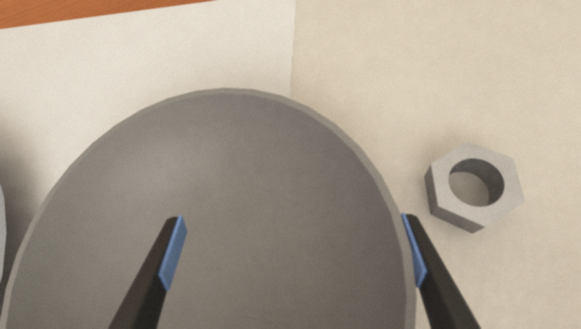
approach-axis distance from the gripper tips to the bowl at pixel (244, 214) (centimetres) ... 2.9
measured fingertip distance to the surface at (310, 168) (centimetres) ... 3.3
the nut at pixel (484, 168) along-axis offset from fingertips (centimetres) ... 2.7
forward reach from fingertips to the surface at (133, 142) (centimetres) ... 4.7
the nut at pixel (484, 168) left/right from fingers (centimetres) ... 8.4 to the right
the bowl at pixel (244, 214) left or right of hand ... left
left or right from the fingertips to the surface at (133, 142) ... left
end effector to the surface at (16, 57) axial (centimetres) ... 16.5
